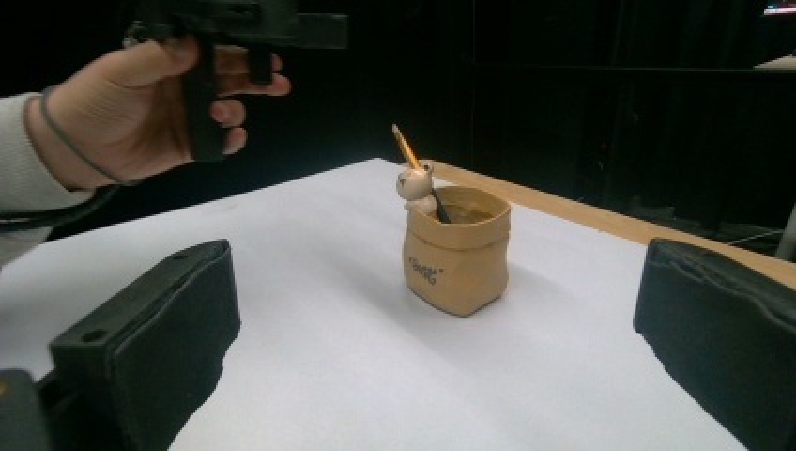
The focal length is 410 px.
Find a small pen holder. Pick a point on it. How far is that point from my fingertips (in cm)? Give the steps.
Where the fingertips would meet: pixel (429, 249), depth ≈ 11.2 cm
Small pen holder: pixel (455, 252), depth ≈ 28.4 cm
Forward = object depth − fingertip depth = 28.4 − 11.2 = 17.2 cm
Right of the fingertips ≈ 3.1 cm
Down from the fingertips ≈ 1.2 cm
Distance = √(forward² + right² + down²) = √(17.2² + 3.1² + 1.2²) = 17.5 cm
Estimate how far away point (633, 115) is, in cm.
137.7
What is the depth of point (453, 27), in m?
1.403
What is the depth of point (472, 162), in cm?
165.3
